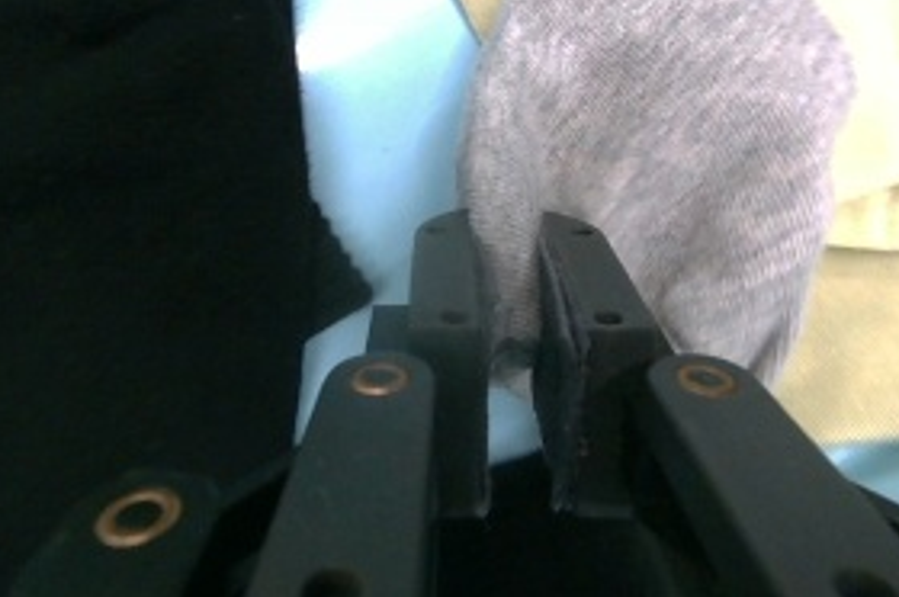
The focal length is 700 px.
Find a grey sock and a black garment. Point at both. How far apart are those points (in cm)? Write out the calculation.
Grey sock: at (659, 94), depth ≈ 10.4 cm
Black garment: at (56, 271), depth ≈ 10.6 cm
Gap across the image ≈ 9.5 cm
Depth gap = 10.6 - 10.4 = 0.2 cm
Total distance = √(gap across the image² + depth gap²) = √(9.5² + 0.2²) = 9.5 cm
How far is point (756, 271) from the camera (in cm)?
9.7
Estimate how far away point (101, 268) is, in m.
0.108
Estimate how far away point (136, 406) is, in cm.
11.4
